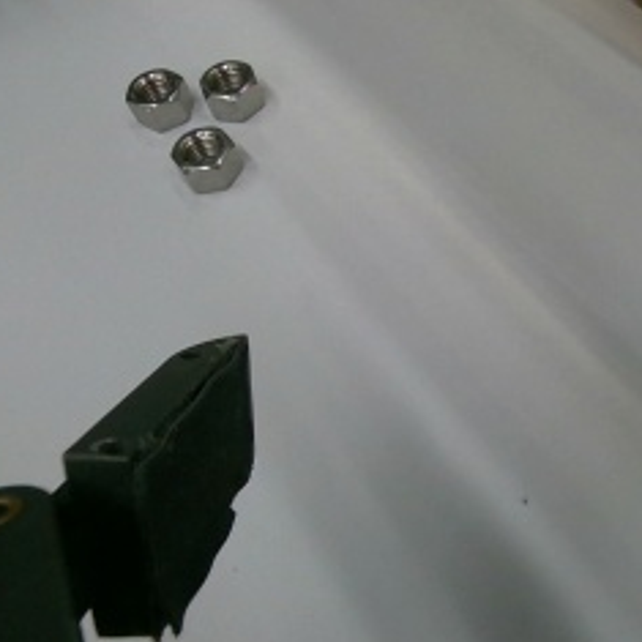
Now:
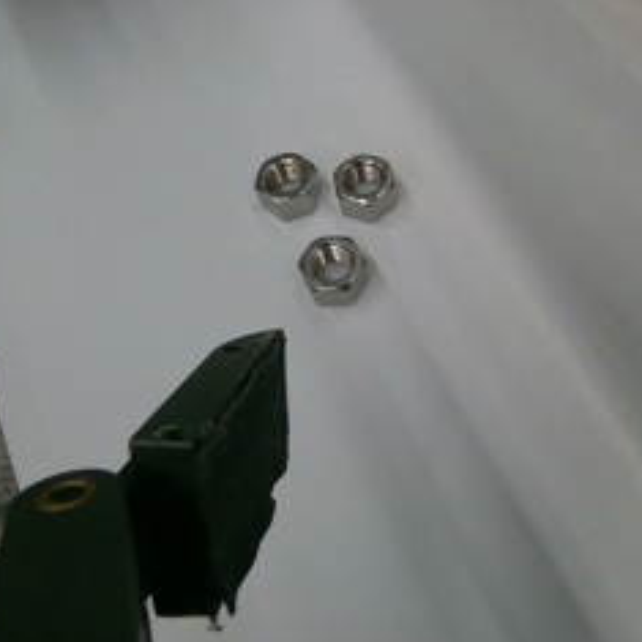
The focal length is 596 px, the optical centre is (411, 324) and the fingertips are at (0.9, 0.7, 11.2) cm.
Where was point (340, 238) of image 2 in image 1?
[209, 129]
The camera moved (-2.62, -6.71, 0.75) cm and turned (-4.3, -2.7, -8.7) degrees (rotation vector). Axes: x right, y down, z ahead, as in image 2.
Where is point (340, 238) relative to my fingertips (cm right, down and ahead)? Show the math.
Same point in image 1: (209, 129)
Lens distortion: small
With the camera's turn undone = (209, 129) rotated by (4.3, 2.7, 8.7) degrees = (270, 54)
Disparity in y = 54 - 238 = -184 px
Pixels from centre = 54 - 324 = -270 px
Depth = (focal length · move down - pixels from centre · move ahead) / disparity = (596 · (-6.71) - (-270) · 0.75) / (-184) = (-3999.16 - (-202.5)) / (-184) = -3796.66 / (-184) = 20.6 cm
Right of the camera = (x - centre x) · depth / focal length = (340 - 411) · 20.6 / 596 = -2.5 cm
Down from the camera = (y - centre y) · depth / focal length = (238 - 324) · 20.6 / 596 = -3.0 cm
Offset = (right, down, depth) - fingertips = (-2.5, -3.0, 20.6) - (0.9, 0.7, 11.2) = (-3.4, -3.7, 9.4) cm
If I closed now, would that point be between the fingertips? no
